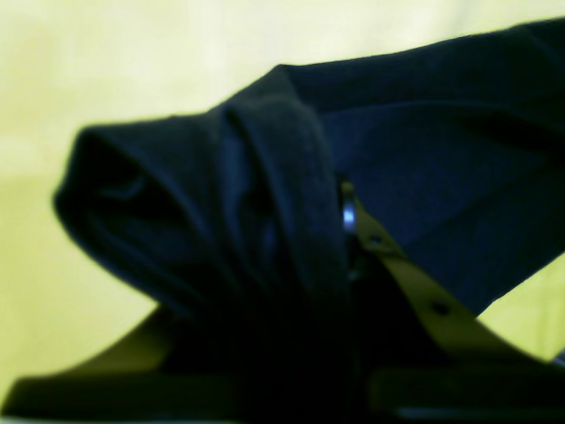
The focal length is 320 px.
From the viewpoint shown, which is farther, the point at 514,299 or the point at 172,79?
the point at 514,299

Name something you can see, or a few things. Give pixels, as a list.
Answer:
- T-shirt (454,177)

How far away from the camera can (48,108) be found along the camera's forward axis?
0.12 metres

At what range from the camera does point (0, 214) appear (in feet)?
0.41

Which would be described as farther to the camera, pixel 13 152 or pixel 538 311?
pixel 538 311

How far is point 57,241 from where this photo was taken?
0.13 metres

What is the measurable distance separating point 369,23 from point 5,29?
15.9cm

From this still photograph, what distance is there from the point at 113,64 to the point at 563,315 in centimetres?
41.0

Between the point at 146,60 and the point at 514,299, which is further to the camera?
the point at 514,299

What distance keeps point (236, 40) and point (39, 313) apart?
0.466ft

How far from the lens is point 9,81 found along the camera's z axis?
119mm

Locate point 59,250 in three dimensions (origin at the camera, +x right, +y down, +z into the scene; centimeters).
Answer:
(-8.8, 1.5, 13.3)

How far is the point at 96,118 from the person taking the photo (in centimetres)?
13.2

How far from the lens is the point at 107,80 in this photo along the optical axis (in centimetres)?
13.1

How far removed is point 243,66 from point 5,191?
0.348 ft

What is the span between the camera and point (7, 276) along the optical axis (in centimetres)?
12.9

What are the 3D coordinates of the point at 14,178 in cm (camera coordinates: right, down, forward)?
(-9.7, -1.2, 12.4)

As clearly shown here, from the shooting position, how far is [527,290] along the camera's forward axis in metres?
0.26
